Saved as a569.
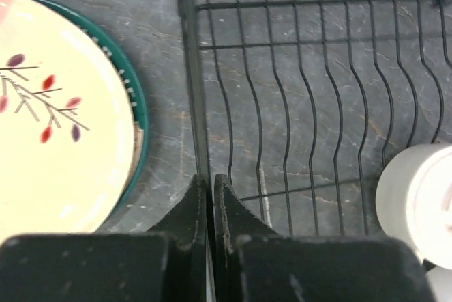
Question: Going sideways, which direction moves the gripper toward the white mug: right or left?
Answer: right

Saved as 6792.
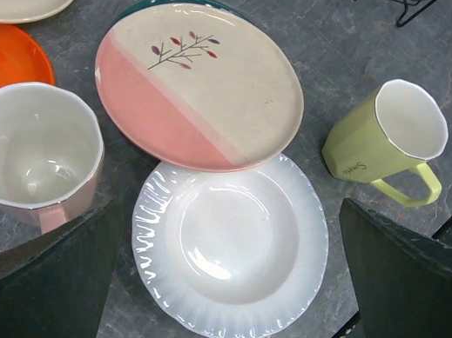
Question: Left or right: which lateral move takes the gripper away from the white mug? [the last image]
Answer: right

